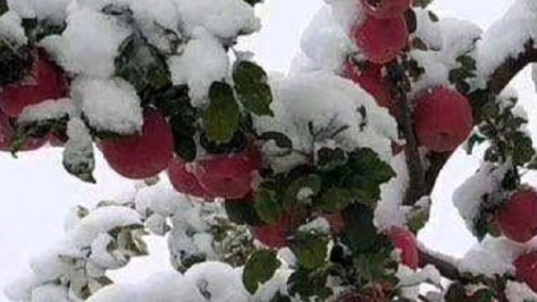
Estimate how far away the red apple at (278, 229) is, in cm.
163.6
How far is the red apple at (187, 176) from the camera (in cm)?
165.4
